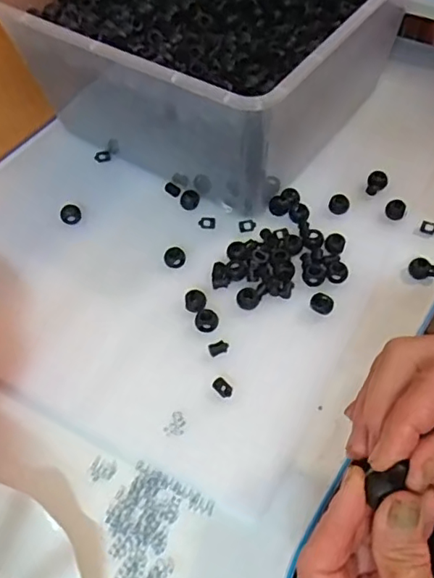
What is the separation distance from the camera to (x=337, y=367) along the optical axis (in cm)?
39.9

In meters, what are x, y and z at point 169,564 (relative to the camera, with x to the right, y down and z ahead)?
(-0.029, 0.170, 0.330)

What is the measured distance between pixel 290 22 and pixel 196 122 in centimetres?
21.7

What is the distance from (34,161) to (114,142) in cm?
9.0

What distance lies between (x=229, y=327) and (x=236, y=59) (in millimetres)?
258

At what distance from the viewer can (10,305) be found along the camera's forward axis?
0.443 meters

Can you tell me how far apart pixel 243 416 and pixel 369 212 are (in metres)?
0.218

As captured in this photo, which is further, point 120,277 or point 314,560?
point 120,277

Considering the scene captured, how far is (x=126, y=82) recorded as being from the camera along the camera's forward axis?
421mm

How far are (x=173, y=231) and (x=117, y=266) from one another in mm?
59

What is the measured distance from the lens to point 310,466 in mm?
359

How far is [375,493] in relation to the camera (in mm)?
239

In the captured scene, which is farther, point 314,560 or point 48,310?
point 48,310

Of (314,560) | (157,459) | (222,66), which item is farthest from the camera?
(222,66)

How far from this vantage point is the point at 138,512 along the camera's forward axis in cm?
35.0

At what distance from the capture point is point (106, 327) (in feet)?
1.413

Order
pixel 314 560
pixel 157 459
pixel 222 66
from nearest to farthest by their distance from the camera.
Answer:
pixel 314 560, pixel 157 459, pixel 222 66

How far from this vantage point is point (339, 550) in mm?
233

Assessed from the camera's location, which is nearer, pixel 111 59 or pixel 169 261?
pixel 111 59

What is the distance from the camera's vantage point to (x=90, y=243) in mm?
482

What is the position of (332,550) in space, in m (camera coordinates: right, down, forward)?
(0.051, 0.115, 0.233)

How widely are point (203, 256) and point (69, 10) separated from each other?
25.2 cm

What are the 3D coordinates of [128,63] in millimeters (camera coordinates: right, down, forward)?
(-63, -161, 392)
